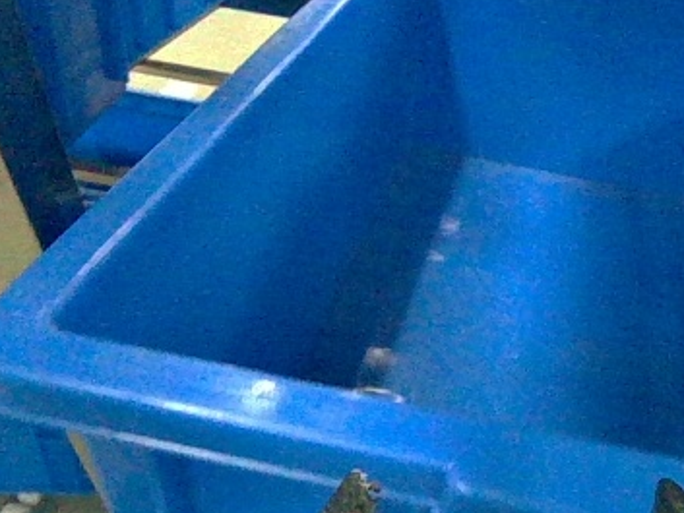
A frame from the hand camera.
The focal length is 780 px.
Compared with point (431, 246), is point (332, 33) closer to the camera? Format: JSON -> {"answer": true}
Identify the one closer to the camera: point (86, 378) or point (43, 488). Format: JSON -> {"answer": "point (86, 378)"}
Find the real distance, not the image one, between point (59, 8) and point (543, 361). I need it in m. Format: JSON -> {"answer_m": 0.400}
